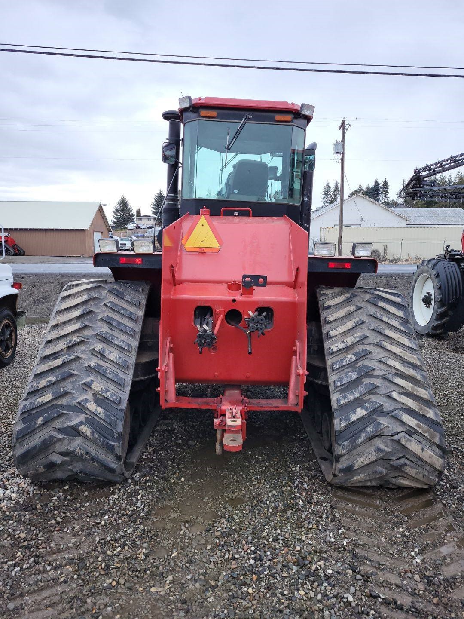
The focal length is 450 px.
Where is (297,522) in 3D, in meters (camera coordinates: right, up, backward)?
(0.44, -1.42, -3.00)

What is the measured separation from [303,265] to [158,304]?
1704mm

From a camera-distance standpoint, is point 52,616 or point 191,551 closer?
point 52,616

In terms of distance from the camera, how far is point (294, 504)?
3.19 m

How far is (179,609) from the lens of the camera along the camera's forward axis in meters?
2.28

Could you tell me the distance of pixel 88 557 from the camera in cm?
262

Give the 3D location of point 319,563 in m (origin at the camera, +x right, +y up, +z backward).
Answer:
(0.50, -1.47, -2.60)

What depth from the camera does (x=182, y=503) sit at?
3195 mm

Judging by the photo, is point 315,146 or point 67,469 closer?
point 67,469

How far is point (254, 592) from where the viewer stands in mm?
2398

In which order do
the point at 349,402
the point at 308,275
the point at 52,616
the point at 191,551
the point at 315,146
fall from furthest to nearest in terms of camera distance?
1. the point at 315,146
2. the point at 308,275
3. the point at 349,402
4. the point at 191,551
5. the point at 52,616

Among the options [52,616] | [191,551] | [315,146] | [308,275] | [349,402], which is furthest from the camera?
[315,146]

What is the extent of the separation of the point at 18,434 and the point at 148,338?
4.56 feet

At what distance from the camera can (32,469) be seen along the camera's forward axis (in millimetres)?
3107

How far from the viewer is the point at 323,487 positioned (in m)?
3.38

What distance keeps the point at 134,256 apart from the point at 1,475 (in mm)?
2007

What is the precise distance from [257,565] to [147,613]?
2.18ft

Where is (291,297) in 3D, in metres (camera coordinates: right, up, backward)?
(0.45, 0.09, -3.40)

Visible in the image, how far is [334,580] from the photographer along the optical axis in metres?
2.47

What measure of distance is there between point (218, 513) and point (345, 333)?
163 cm

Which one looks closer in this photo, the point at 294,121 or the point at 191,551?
the point at 191,551

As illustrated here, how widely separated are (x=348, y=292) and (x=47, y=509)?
281 centimetres

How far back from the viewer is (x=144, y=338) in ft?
13.6
